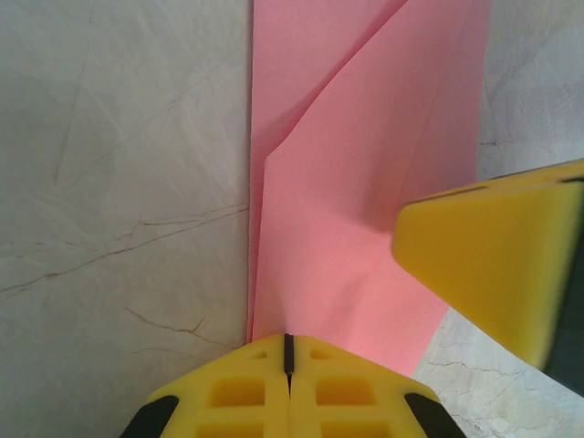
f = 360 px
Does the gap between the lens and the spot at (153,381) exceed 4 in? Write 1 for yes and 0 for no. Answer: 0
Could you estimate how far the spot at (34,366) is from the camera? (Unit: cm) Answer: It's roughly 6.3 cm from the lens.
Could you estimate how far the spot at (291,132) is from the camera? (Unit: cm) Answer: That's 8.4 cm.
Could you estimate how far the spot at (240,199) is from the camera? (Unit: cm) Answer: 8.0 cm.
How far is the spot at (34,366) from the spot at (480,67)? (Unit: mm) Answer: Looks like 151 mm.
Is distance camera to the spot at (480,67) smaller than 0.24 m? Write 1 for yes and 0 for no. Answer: 1
